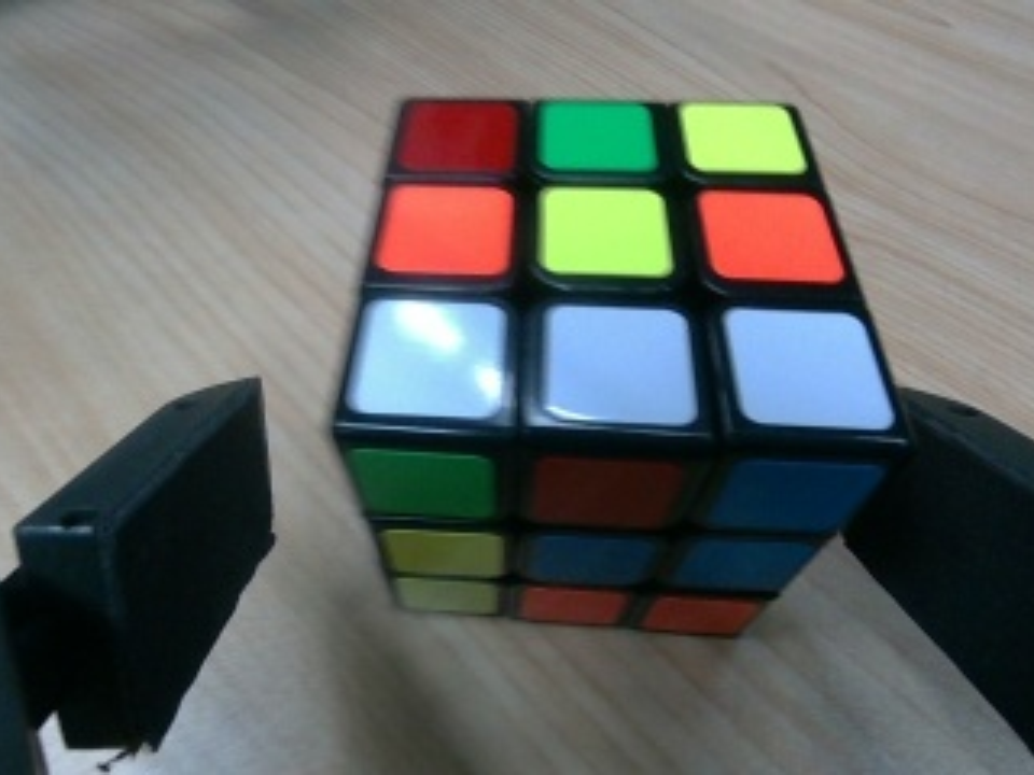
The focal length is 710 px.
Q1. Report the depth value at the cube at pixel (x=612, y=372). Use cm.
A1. about 6.9 centimeters

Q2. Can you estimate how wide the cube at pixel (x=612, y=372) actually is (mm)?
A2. about 53 millimeters

